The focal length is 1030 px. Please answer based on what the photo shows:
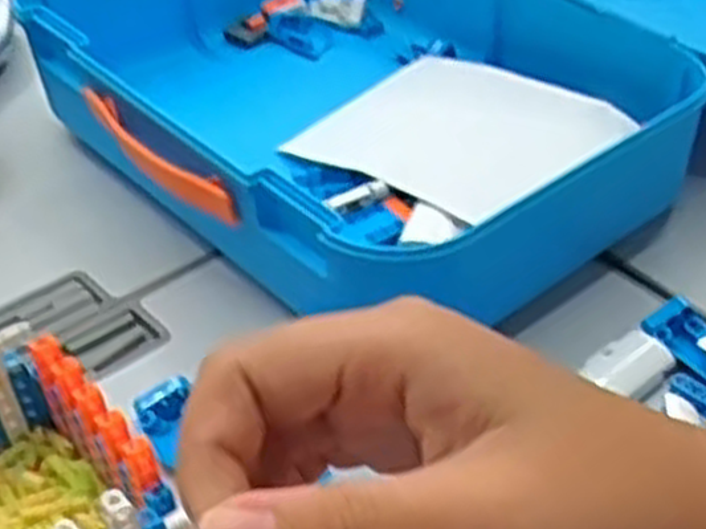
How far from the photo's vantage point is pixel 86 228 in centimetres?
66.7

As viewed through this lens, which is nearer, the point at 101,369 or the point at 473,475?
the point at 473,475

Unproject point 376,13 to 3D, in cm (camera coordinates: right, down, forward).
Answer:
(2.0, -19.6, 82.7)

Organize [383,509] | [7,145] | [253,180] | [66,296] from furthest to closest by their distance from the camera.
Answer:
[7,145] → [66,296] → [253,180] → [383,509]

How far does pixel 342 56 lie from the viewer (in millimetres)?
799

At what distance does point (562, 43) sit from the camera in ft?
2.304

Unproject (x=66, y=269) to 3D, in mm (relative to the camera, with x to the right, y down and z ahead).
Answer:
(-169, 4, 641)

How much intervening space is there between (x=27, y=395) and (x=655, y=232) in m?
0.377

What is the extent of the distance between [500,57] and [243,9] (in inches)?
8.23

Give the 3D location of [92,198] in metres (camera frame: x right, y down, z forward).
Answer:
(-0.165, -0.041, 0.685)

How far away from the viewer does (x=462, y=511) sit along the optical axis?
0.189 m

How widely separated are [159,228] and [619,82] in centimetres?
31.1

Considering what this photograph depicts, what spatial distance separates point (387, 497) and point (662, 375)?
378mm

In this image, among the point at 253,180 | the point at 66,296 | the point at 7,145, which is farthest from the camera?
the point at 7,145

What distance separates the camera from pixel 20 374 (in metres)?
0.499

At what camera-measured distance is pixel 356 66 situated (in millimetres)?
794

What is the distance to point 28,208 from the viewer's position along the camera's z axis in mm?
686

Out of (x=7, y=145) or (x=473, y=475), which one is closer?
(x=473, y=475)

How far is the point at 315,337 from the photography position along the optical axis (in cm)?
21.0

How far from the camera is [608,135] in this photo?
654 millimetres

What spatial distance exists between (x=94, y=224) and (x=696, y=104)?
37.6 centimetres

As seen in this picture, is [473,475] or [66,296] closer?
[473,475]

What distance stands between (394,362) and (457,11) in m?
0.597
